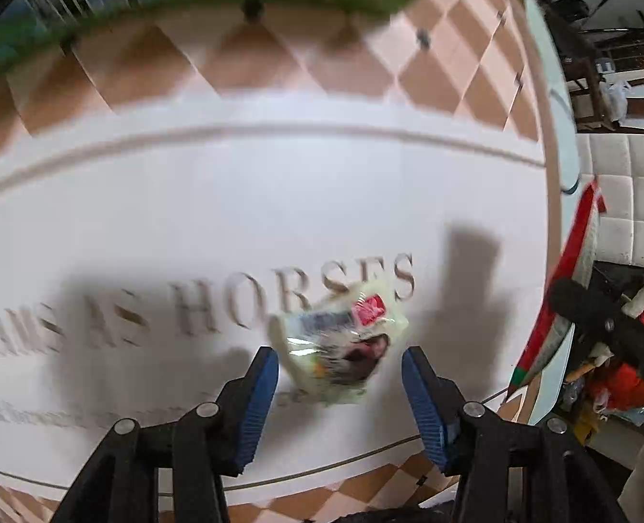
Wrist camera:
- Estimate the camera's range to the spot at pixel 457,141. In centimeters, please.
- about 17.3 centimeters
- In three-dimensional space, how far apart are the spot at pixel 172,158 and the spot at pixel 457,141 in centimeters?
- about 17.0 centimeters
- How far would I have to move to get from the spot at pixel 468,134 to the spot at pixel 219,409 in a straight line in centimeters?
- about 21.3 centimeters
- Quick check: how far is the spot at pixel 116,402 from the spot at pixel 461,428 in centimeters?
- about 15.8 centimeters
- How far back from the lens is the spot at pixel 219,409 in centimeters?
- about 7.1 centimeters
- How much further away from here is the spot at pixel 468,134 than the spot at pixel 172,158 in centimeters?
- about 6.3 centimeters
- What is the distance between the camera and the spot at pixel 465,415 in centimeters?
- about 6.4 centimeters
